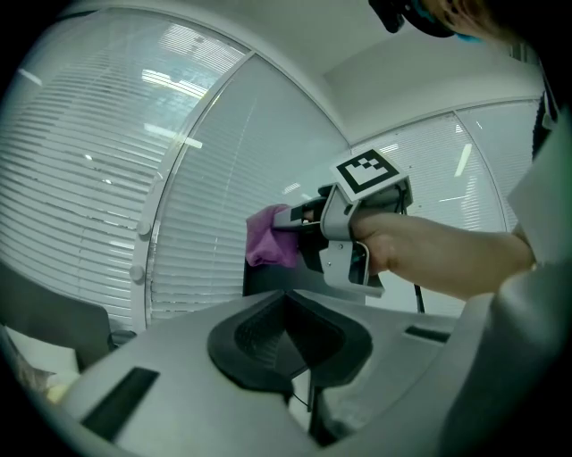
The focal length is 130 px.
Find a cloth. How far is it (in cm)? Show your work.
Location: (271, 236)
Edge pixels: (271, 264), (273, 205)
Size in pixels = √((273 - 271)² + (264 - 205)²) = 59 px
Real size ≈ 9.8 cm
Depth = focal length × real size / size in pixels = 130 × 9.8 / 59 = 21.6 cm
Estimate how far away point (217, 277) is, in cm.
31.8
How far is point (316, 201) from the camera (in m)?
0.17
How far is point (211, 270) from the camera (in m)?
0.31
